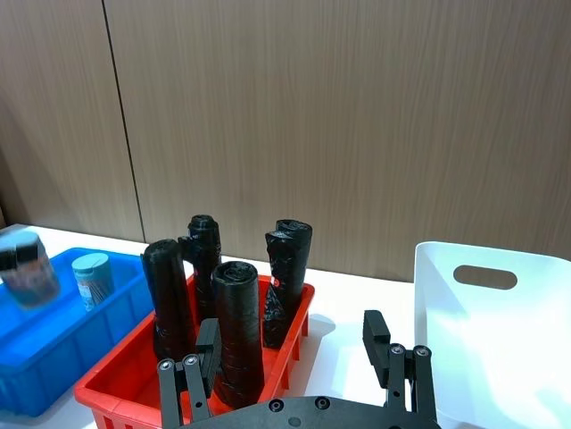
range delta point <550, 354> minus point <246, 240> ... -25 cm
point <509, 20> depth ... 44 cm
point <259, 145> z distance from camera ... 61 cm
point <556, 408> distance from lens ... 38 cm
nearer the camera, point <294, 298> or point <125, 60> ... point <294, 298>
